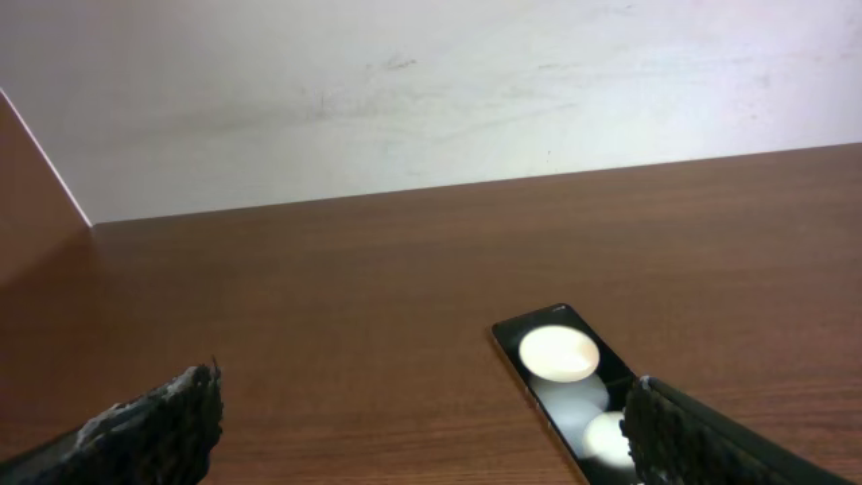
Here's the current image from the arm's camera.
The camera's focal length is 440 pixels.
**Question:** Quick sanity check: is the phone at (x=548, y=342) closer than 60 cm to the end effector tips?
**Answer:** yep

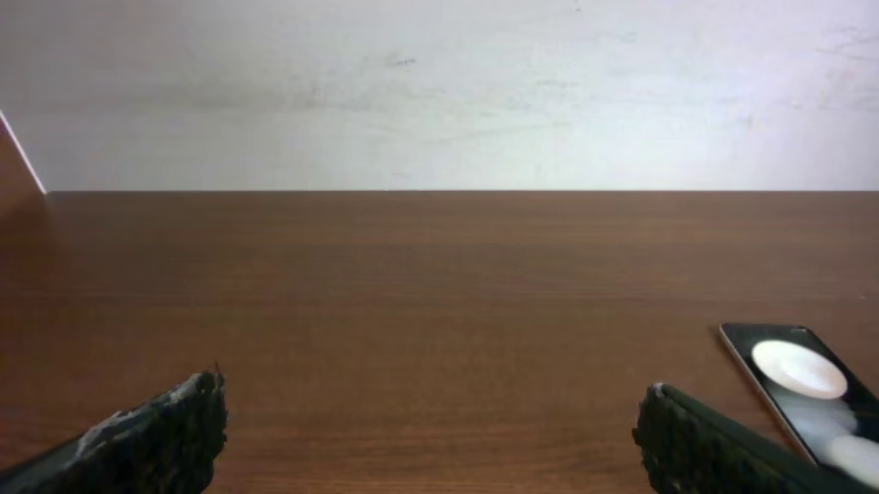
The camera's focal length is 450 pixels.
**Question:** Quick sanity check: is the phone at (x=826, y=405) closer than 67 cm to the end effector tips?
**Answer:** yep

